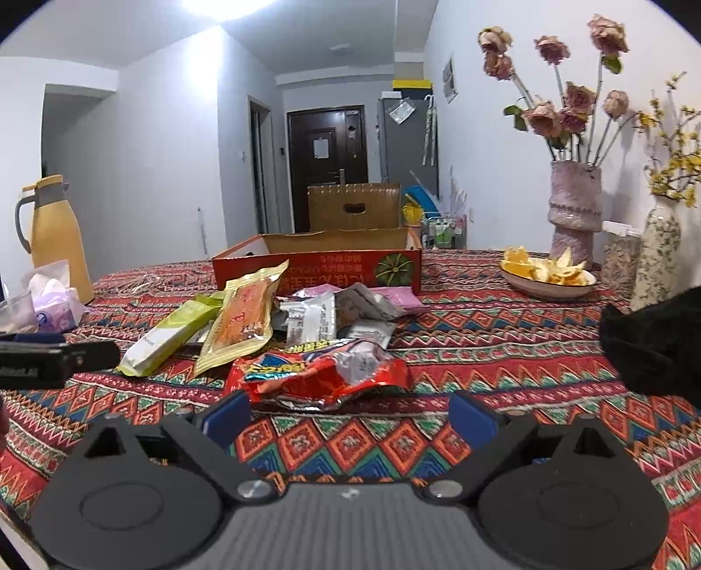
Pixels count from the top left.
In this photo, of the spot at <218, 318> and the spot at <451, 133>, the more distant one is the spot at <451, 133>.
Looking at the spot at <597, 321> and the spot at <630, 347>, the one further back is the spot at <597, 321>.
The range from the camera to the spot at <338, 327> is 34.0 cm.
Seen from the camera, the spot at <297, 327> lies at a depth of 31.5 cm.
